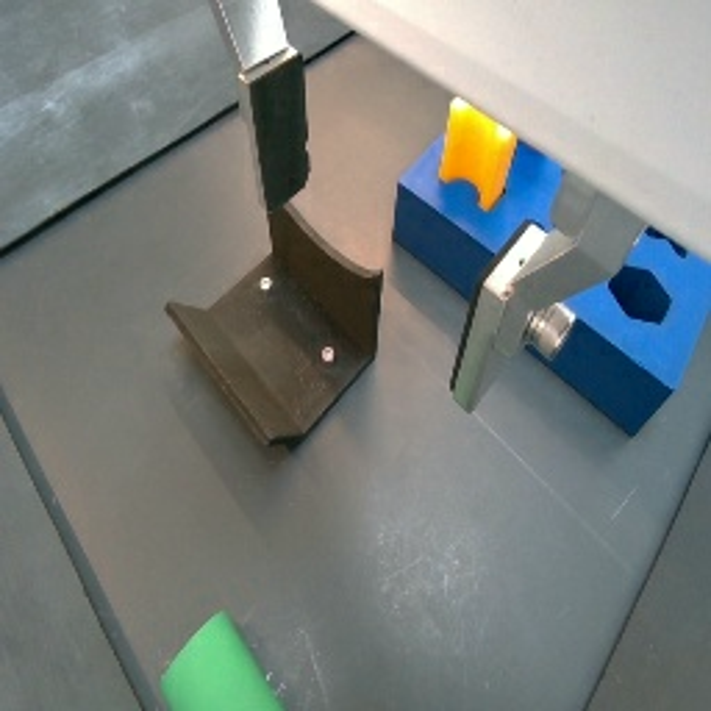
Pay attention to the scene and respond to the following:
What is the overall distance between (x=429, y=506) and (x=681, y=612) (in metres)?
0.147

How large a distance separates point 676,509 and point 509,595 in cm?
13.1

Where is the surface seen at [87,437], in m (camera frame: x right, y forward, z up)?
(-0.190, 0.314, -0.045)

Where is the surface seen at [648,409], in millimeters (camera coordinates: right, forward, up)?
(208, 296, -28)

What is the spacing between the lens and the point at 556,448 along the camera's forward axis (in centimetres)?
31.3

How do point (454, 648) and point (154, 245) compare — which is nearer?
point (454, 648)

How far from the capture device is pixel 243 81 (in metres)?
0.136

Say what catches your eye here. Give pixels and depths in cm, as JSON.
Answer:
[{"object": "fixture", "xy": [284, 340], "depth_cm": 34.3}, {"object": "board", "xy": [484, 243], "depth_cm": 33.1}]

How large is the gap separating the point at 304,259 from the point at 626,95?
0.295 metres

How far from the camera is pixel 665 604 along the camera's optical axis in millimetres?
252

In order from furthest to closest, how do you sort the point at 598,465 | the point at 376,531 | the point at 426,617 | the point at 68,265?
the point at 68,265 > the point at 598,465 > the point at 376,531 > the point at 426,617

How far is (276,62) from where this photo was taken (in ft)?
0.454

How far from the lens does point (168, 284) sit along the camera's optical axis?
0.377 metres

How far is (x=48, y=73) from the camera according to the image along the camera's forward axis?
39.8 cm

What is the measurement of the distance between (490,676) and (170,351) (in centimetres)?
28.4

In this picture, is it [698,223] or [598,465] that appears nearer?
[698,223]

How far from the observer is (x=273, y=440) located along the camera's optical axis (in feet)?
0.908

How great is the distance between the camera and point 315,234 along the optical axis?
12.76 inches
